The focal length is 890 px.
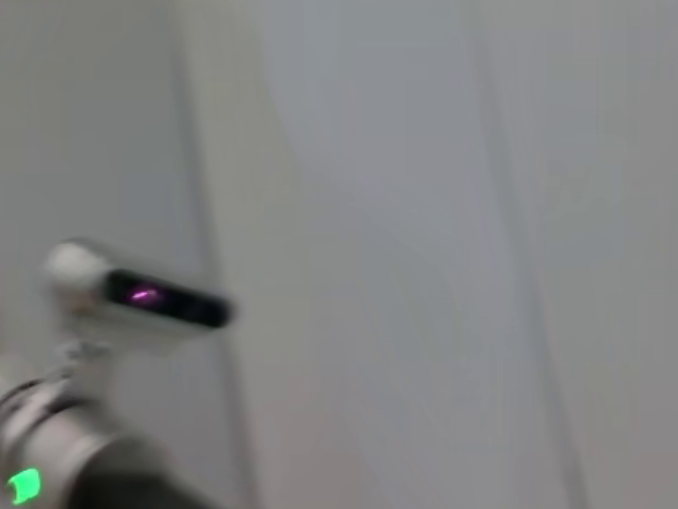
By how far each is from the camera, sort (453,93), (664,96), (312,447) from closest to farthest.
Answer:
(664,96)
(453,93)
(312,447)

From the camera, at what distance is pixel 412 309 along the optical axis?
802mm

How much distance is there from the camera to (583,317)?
0.61 m

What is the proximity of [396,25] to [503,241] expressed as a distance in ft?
0.73

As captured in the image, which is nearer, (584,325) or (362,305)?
(584,325)

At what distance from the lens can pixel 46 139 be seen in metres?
1.21

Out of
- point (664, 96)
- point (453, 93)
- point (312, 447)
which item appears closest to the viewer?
point (664, 96)

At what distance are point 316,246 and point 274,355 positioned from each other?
0.664 ft

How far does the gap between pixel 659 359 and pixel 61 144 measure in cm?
90.3

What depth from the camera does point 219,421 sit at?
3.956 ft

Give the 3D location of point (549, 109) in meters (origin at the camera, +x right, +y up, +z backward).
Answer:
(0.143, 0.099, -0.614)

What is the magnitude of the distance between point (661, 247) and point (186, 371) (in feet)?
2.59

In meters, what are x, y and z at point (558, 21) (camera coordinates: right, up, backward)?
(0.144, 0.154, -0.595)

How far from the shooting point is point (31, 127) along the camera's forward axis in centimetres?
121.0

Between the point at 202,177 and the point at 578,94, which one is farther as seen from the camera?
the point at 202,177

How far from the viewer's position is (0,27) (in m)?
1.23

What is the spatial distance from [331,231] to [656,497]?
440mm

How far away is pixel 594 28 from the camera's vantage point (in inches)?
22.37

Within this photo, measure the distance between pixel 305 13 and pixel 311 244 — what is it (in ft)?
0.80

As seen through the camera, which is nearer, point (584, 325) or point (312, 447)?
point (584, 325)

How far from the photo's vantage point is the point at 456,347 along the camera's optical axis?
2.456ft

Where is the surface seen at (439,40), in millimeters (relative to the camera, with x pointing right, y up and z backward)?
(80, 172, -717)

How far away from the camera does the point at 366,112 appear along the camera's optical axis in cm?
82.9
